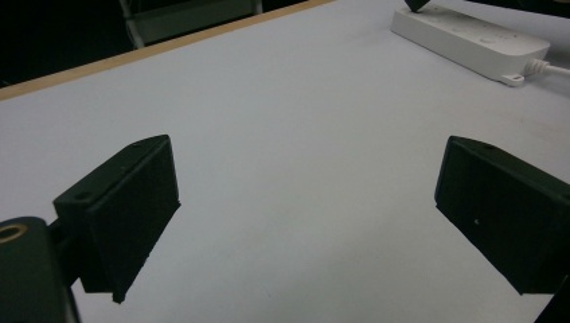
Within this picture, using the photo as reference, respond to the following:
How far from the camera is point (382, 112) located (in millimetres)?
307

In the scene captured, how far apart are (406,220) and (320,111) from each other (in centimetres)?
15.3

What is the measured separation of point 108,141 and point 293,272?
0.785ft

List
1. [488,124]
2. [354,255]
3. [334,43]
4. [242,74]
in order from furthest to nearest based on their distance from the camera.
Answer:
[334,43], [242,74], [488,124], [354,255]

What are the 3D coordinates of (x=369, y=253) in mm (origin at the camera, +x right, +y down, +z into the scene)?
(55, 61, 192)

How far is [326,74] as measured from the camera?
37.6 centimetres

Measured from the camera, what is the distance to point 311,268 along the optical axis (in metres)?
0.187

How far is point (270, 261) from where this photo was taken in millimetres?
193

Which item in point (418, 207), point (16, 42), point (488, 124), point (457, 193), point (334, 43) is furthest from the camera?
point (16, 42)

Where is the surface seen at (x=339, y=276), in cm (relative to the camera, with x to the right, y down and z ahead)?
(3.4, 7.2, 18.2)

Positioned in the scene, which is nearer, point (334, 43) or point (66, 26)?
point (334, 43)

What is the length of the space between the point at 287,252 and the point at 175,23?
5.001ft

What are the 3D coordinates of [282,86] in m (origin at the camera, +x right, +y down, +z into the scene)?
(-0.003, -0.092, 0.360)

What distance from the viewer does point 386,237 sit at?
0.200m

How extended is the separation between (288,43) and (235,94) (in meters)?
0.163

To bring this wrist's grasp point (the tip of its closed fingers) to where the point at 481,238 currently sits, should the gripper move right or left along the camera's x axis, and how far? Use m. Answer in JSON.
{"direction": "right", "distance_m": 0.046}

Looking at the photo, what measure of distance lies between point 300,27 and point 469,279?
465 mm

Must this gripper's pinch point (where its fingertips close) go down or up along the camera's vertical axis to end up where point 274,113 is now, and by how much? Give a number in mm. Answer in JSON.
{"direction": "up", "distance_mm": 54}

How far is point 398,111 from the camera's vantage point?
30.7cm

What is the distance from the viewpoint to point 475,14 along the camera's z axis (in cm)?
51.7

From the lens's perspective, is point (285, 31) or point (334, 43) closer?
point (334, 43)

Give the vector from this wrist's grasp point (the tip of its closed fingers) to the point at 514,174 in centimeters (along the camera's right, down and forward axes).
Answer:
(4.6, 0.1, -4.0)

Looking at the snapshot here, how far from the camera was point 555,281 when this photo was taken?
2.65 inches

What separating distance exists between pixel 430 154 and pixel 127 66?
1.398 ft

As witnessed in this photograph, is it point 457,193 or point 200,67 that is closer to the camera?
point 457,193

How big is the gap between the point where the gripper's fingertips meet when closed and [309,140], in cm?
17.1

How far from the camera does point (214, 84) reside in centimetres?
37.6
